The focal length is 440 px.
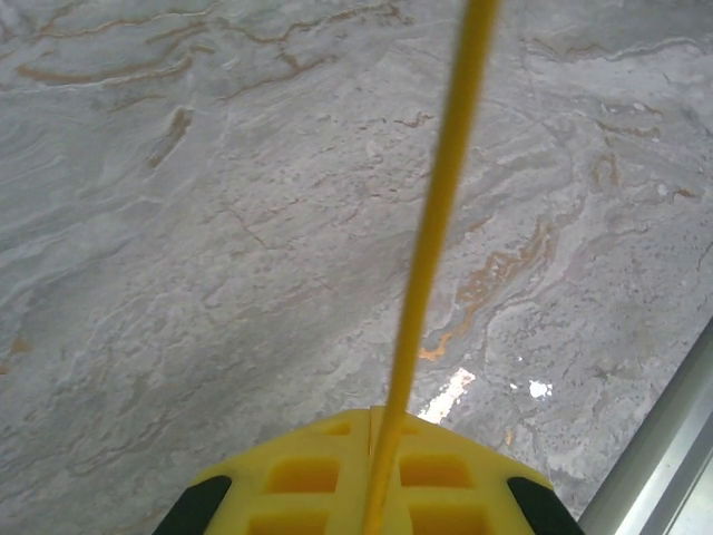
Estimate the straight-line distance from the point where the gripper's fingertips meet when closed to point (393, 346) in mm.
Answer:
58

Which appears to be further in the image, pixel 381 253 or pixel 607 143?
pixel 607 143

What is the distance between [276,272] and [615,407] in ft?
0.456

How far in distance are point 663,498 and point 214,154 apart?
0.209 meters

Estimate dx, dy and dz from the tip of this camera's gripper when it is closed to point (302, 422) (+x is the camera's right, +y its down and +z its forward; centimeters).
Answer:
(-2.0, 1.4, 4.6)

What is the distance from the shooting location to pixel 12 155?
0.132 m

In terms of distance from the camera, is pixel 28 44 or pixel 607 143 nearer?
pixel 28 44

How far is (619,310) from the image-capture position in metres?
0.177

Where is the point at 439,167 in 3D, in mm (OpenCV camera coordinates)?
(30, -39, 169)

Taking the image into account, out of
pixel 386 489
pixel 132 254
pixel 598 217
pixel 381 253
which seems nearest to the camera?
pixel 386 489

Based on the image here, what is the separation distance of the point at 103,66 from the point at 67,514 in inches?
5.41

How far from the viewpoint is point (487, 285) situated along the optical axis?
0.538 ft

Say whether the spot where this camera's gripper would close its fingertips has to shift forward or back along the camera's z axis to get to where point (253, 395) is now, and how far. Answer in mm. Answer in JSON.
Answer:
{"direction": "forward", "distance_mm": 43}

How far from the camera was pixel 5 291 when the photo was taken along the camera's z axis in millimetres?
125

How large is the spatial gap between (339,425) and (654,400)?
0.505 feet

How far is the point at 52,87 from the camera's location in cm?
13.9

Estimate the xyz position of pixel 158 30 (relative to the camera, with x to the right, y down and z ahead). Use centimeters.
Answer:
(-7.1, -8.3, 15.1)

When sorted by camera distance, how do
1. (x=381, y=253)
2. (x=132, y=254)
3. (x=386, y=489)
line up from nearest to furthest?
(x=386, y=489) → (x=132, y=254) → (x=381, y=253)

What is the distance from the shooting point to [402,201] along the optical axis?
0.162m

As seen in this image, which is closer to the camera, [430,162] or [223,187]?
[223,187]

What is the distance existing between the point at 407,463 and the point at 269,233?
0.097m

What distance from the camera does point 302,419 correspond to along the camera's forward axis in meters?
0.139

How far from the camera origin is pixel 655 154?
0.199 meters

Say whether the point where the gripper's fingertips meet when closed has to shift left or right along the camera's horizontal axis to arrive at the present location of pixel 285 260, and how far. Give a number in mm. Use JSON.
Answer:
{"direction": "left", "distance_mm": 27}

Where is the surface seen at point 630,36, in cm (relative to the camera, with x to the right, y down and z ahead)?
(13.0, -11.3, 21.0)

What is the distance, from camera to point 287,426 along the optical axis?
137 millimetres

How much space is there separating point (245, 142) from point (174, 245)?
43 millimetres
